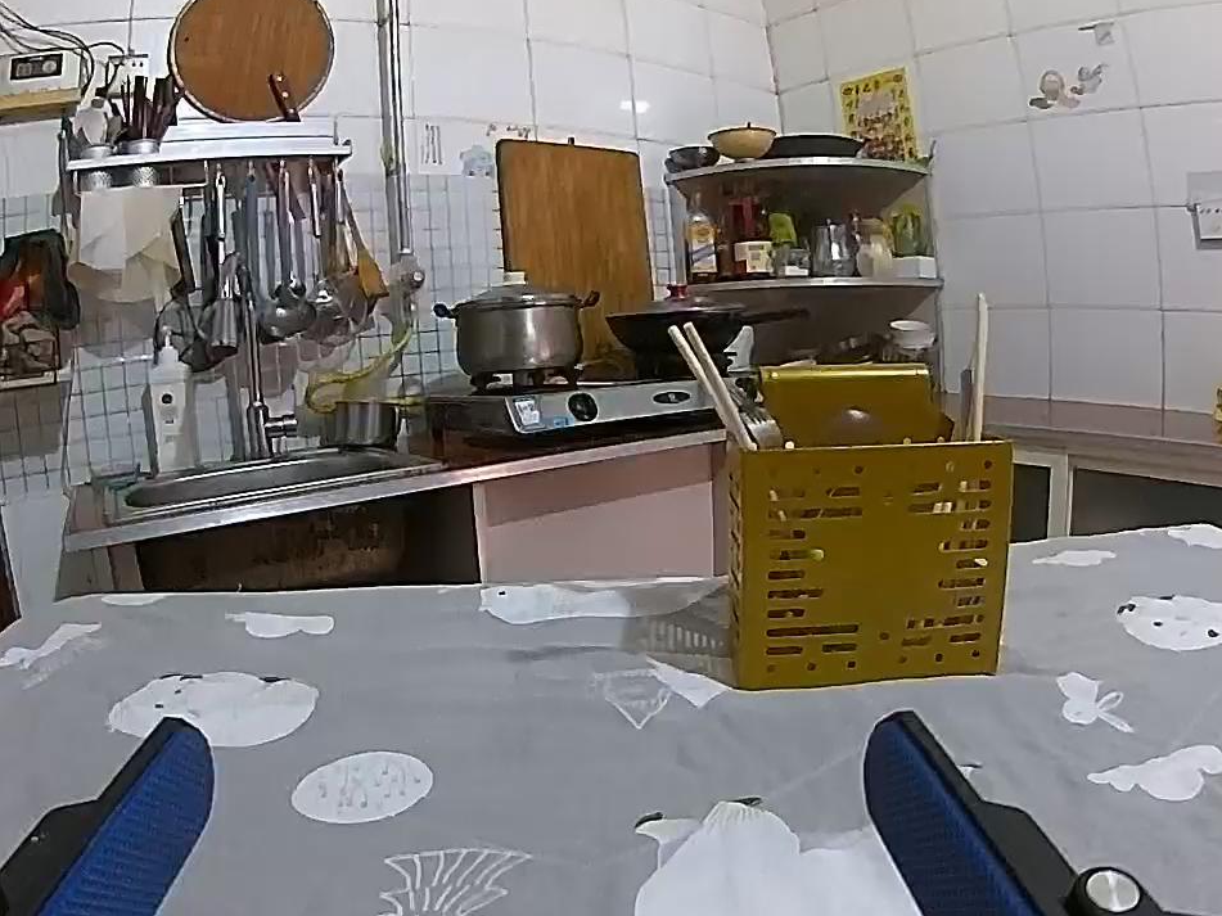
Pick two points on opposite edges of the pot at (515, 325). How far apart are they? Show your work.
Real size ≈ 23.6 cm
Edge pixels: (457, 335), (579, 317)
Size in pixels = √((579 - 457)² + (335 - 317)²) = 123 px
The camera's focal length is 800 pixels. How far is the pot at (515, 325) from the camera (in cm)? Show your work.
Distance = focal length × real size / size in pixels = 800 × 23.6 / 123 = 153.5 cm
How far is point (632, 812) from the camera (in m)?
0.302
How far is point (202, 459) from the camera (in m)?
1.528
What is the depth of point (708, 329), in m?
1.655
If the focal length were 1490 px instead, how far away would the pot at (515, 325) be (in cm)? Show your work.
Distance = focal length × real size / size in pixels = 1490 × 23.6 / 123 = 285.9 cm
